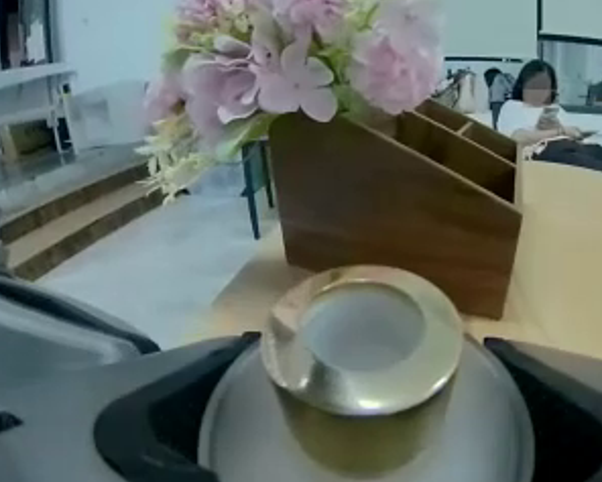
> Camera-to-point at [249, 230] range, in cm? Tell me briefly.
Approximately 139.1 centimetres.
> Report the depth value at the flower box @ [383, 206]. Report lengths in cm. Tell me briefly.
About 17.2 centimetres from the camera.
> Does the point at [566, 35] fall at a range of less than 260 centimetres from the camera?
yes
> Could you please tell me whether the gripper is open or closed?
The gripper is open, with its dark jaws apart on either side of the gold-rimmed object.
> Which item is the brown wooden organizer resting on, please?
The light wooden table
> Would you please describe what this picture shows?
A gripper's view of a round gold-rimmed object in front of a brown wooden organizer and pink flowers on a light table, with steps to the left and a seated person in the background.
